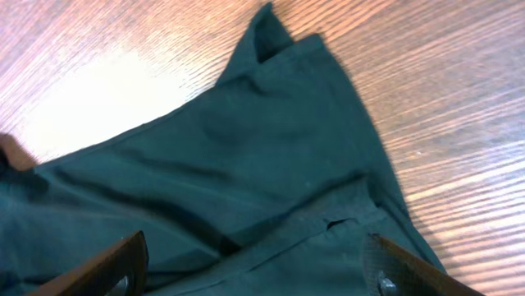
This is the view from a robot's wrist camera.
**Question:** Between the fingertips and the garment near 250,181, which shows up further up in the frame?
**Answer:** the garment near 250,181

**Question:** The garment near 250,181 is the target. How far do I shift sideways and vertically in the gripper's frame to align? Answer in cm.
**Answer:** left: 0.9 centimeters / down: 4.7 centimeters

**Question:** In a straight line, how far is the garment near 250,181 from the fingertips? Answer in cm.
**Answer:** ~12.8 centimeters

